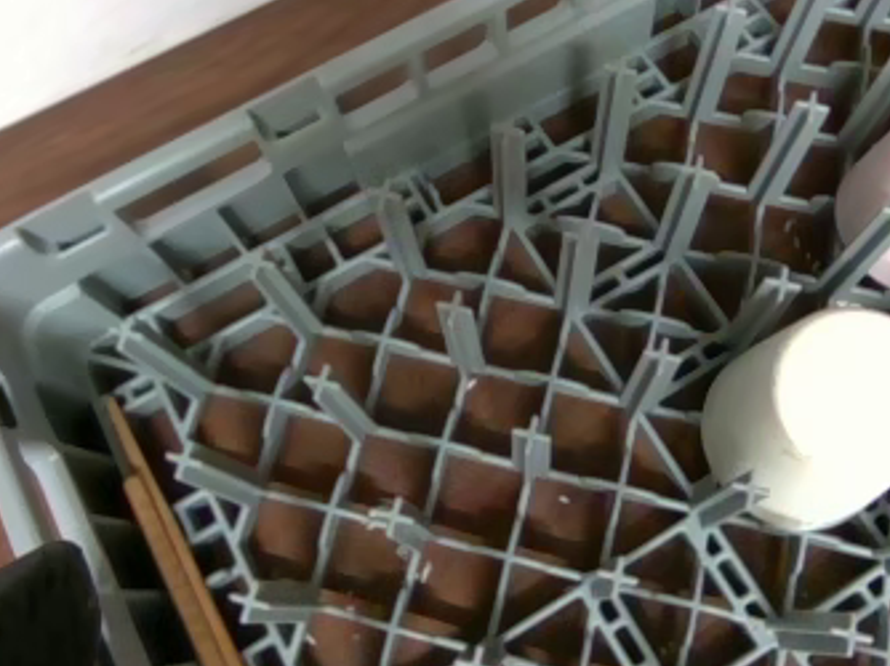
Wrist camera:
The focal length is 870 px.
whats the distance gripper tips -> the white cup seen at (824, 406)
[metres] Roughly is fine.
0.21 metres
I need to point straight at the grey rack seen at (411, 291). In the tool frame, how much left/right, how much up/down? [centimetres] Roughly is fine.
5 centimetres to the left / 9 centimetres down
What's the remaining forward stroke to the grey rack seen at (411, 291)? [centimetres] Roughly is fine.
29 centimetres
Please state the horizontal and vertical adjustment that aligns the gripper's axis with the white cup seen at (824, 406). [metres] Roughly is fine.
0.10 metres to the right / 0.08 metres down
